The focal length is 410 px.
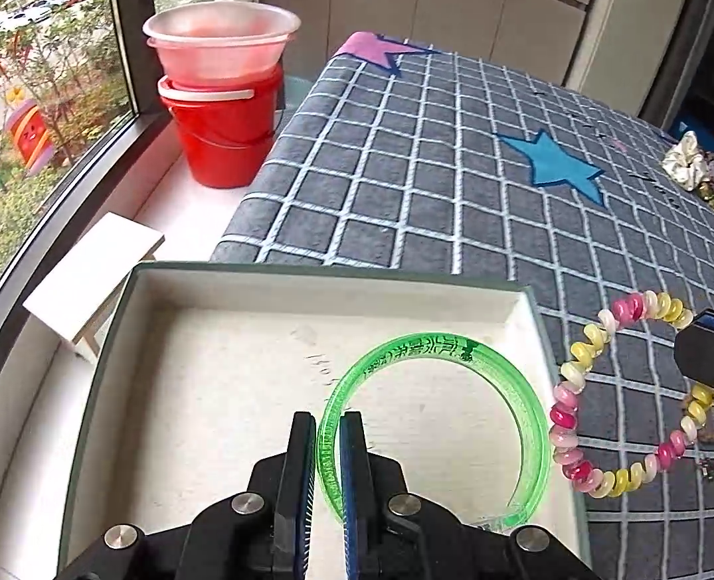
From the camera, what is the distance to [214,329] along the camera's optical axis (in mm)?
203

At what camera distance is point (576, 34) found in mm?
1074

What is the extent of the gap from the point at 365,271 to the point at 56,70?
93.1cm

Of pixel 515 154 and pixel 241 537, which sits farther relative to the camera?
pixel 515 154

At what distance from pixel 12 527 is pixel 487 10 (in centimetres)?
189.2

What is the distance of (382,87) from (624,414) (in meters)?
0.39

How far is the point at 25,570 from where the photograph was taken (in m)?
0.44

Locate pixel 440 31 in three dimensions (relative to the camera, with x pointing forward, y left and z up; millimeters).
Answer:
(1188, -299, 890)

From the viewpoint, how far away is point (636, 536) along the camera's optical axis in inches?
6.14

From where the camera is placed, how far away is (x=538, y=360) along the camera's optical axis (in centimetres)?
18.8

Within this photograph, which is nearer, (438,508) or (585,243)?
(438,508)

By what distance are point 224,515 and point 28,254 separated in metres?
0.91

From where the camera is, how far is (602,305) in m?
0.26

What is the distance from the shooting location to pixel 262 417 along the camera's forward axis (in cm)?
17.7

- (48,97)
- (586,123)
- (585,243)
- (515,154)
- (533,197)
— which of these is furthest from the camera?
(48,97)

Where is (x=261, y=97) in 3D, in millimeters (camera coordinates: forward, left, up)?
(927, 230, 485)

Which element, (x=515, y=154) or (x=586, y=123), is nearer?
(x=515, y=154)

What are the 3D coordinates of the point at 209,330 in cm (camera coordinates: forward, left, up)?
(20.2, 7.6, -2.0)

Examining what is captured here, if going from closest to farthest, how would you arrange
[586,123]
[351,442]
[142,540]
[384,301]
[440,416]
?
[142,540] → [351,442] → [440,416] → [384,301] → [586,123]

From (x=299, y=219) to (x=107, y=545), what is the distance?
229mm

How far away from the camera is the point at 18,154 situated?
1.967 feet

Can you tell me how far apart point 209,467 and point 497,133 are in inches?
15.34

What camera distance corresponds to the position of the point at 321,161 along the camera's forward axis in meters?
0.31
